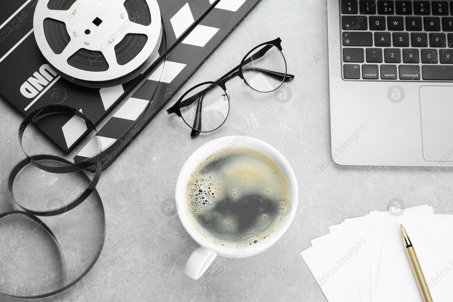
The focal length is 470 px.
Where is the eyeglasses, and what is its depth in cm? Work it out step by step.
Location: (215, 93)
Endpoints: (183, 120), (282, 55)
Span in the image = sqrt((282 - 183)^2 + (120 - 55)^2) = 118 px
True span ≈ 12.7 cm
Distance from the camera = focal length * true span / span in the image = 470 * 12.7 / 118 = 50.6 cm
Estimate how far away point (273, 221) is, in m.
0.423
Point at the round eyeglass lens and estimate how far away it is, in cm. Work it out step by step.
Location: (205, 107)
Endpoints: (185, 122), (226, 92)
Span in the image = sqrt((226 - 185)^2 + (122 - 92)^2) = 51 px
True span ≈ 5.4 cm
Distance from the camera = focal length * true span / span in the image = 470 * 5.4 / 51 = 49.8 cm
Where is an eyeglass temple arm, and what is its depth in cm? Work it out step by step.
Location: (233, 74)
Endpoints: (166, 110), (292, 74)
Span in the image = sqrt((292 - 166)^2 + (110 - 74)^2) = 131 px
True span ≈ 13.9 cm
Distance from the camera = focal length * true span / span in the image = 470 * 13.9 / 131 = 49.9 cm
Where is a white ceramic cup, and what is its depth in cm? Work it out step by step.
Location: (210, 246)
Endpoints: (194, 278), (260, 141)
Span in the image = sqrt((260 - 194)^2 + (278 - 141)^2) = 152 px
True span ≈ 13.4 cm
Distance from the camera = focal length * true span / span in the image = 470 * 13.4 / 152 = 41.4 cm
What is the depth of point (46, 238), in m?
0.483
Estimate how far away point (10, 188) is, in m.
0.484
